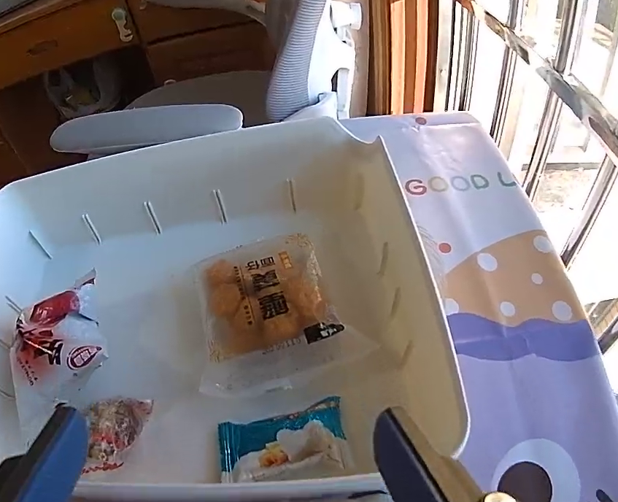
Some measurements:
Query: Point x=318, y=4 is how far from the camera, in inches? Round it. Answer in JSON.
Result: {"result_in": 17}
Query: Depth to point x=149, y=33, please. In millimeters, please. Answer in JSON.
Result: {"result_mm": 911}
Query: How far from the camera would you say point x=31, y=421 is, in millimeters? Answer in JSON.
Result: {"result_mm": 237}
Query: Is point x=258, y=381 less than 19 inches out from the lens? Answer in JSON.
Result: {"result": true}
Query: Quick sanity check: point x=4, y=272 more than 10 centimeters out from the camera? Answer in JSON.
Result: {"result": true}
